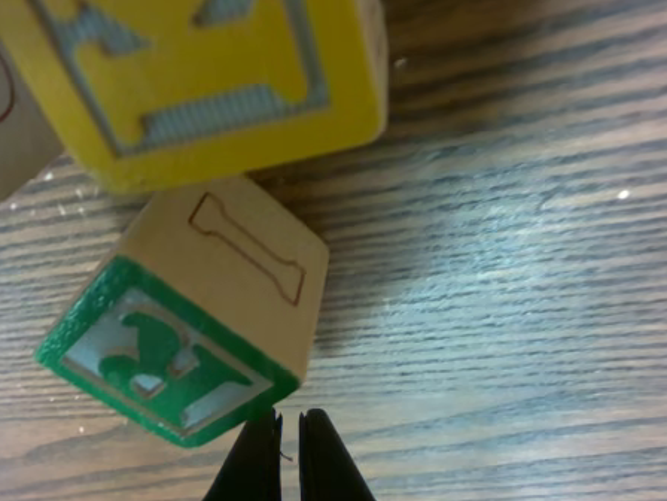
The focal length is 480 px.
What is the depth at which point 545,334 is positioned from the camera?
95 millimetres

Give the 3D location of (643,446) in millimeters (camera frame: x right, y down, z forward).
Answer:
(70, 44, 113)

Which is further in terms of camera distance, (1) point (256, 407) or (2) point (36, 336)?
(2) point (36, 336)

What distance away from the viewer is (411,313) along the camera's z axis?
0.096 metres

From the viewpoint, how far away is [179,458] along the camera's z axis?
0.138 metres

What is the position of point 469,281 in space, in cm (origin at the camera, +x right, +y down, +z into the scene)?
(2.5, 0.6, 9.0)

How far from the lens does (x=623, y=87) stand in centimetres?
6.8

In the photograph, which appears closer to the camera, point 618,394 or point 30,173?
point 30,173

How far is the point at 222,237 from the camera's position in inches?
2.81

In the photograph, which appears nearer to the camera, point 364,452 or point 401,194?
point 401,194

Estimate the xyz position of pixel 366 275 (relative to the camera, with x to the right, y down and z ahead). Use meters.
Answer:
(0.006, 0.005, 0.091)

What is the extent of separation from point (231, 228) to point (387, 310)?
0.124 ft

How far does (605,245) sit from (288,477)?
0.104 metres

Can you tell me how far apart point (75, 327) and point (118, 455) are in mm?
96

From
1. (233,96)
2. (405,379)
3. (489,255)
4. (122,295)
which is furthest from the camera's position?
(405,379)

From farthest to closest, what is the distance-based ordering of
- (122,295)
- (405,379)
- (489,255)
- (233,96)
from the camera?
1. (405,379)
2. (489,255)
3. (122,295)
4. (233,96)

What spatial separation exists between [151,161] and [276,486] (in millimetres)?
51

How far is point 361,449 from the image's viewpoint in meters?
0.125

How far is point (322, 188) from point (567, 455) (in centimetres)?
9.0

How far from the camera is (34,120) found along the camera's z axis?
0.072 meters

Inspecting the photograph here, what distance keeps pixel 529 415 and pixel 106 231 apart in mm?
98

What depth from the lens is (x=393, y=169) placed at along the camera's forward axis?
0.078m

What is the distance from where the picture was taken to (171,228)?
0.066 meters
